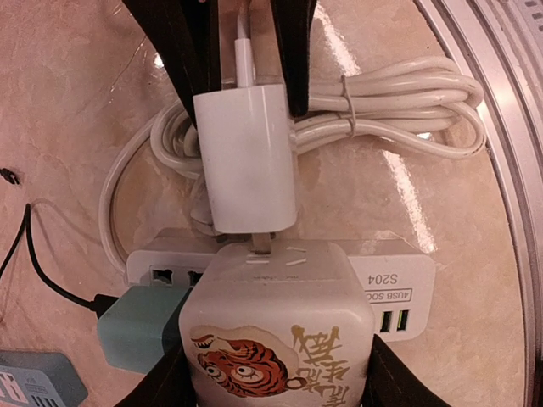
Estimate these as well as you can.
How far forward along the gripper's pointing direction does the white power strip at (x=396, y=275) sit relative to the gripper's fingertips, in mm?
Estimated 42 mm.
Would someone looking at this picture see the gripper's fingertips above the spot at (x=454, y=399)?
Yes.
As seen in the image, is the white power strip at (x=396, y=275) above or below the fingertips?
The white power strip at (x=396, y=275) appears above the fingertips in the image.
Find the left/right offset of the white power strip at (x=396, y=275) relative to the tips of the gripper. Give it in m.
Something like 0.059 m right.
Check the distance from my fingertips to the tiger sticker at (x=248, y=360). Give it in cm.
About 2.0 cm.
